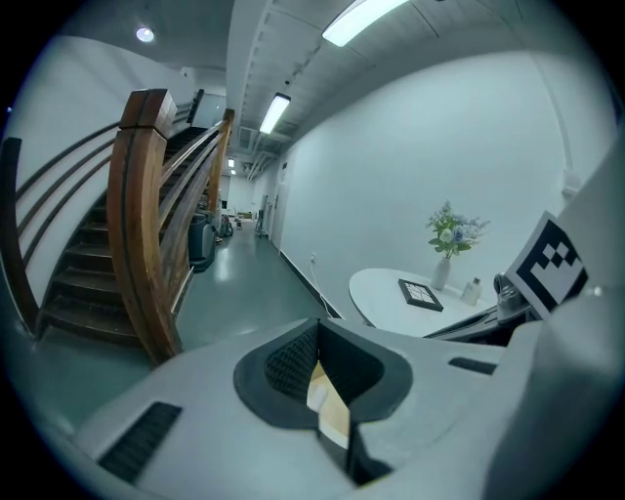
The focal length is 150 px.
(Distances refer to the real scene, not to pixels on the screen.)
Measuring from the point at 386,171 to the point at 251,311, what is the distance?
154.6 cm

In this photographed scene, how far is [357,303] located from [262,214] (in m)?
3.77

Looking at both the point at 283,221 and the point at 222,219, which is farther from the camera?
the point at 222,219

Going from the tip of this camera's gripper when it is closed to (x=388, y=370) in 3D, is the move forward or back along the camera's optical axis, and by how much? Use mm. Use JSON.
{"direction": "back", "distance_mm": 63}

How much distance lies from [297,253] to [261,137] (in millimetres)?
2671

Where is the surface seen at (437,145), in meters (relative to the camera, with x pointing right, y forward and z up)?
(0.675, 0.584, 0.567)

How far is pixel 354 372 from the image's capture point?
0.223 feet

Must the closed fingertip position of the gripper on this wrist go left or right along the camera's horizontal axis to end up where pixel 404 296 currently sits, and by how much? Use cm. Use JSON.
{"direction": "right", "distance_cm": 25.3}

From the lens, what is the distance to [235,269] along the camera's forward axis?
6.037 feet

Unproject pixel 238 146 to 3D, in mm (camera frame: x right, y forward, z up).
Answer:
(-1923, 3043, 2535)

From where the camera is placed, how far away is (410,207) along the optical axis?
75.9cm

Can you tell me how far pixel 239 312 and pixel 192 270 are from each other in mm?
836

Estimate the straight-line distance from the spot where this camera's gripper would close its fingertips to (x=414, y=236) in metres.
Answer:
0.84

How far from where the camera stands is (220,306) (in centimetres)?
113.2

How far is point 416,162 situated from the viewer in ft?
2.32

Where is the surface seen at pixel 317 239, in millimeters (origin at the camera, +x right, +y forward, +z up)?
(27, 1628, 89)

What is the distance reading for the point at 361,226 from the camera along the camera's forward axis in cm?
109.4

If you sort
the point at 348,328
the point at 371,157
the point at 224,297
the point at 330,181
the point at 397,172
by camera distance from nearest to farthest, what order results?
the point at 348,328
the point at 397,172
the point at 371,157
the point at 224,297
the point at 330,181

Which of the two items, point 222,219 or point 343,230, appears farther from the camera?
point 222,219

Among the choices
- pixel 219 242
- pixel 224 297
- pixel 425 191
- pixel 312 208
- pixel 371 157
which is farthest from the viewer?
pixel 219 242

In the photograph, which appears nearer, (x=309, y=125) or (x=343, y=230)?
(x=343, y=230)

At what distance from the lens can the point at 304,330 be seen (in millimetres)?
85

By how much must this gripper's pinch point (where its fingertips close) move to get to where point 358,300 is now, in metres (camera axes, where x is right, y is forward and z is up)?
(0.098, 0.231, -0.075)

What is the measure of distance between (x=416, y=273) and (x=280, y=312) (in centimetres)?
112.4

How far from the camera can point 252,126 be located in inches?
91.62

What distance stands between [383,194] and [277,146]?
11.064ft

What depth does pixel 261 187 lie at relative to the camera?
3937 millimetres
